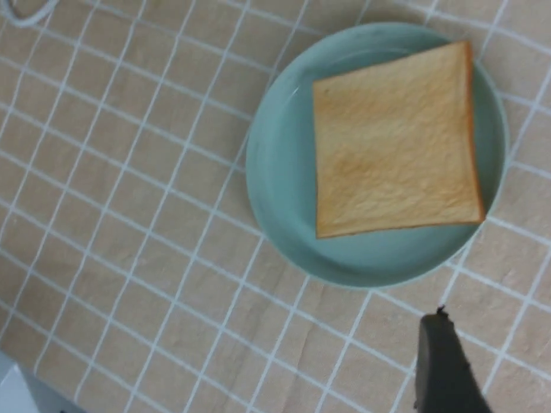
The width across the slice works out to 0.106 m.
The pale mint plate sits 0.388 m from the camera.
